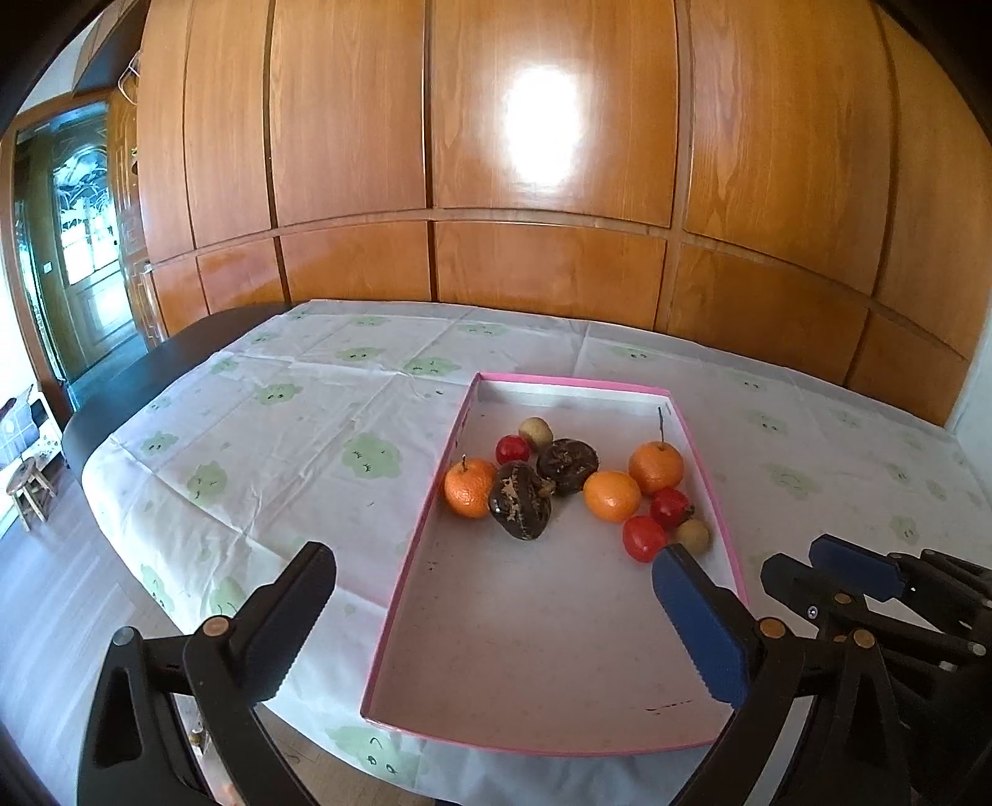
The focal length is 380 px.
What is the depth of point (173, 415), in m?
0.367
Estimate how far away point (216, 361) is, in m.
0.483
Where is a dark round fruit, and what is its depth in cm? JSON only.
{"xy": [566, 463], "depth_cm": 25.7}
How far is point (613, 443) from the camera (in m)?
0.314
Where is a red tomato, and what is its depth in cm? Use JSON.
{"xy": [645, 538], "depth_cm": 21.0}
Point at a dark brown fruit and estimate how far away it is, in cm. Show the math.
Location: (518, 496)
Edge pixels: (501, 525), (539, 477)
Size in pixels = √((539 - 501)² + (525 - 477)²) = 61 px
True size ≈ 3.7 cm
Distance = focal length · true size / size in pixels = 380 · 3.7 / 61 = 23.0 cm
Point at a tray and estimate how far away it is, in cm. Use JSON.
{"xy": [542, 647], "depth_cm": 17.8}
